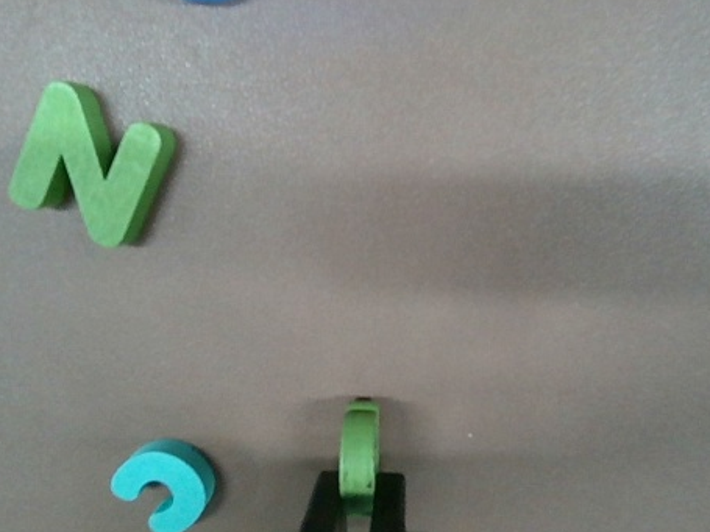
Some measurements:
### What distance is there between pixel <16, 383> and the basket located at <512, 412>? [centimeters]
Basket not visible

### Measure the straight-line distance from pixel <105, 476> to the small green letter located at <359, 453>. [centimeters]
7.6

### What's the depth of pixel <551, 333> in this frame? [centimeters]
15.4

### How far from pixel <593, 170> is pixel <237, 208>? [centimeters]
8.8

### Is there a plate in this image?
No

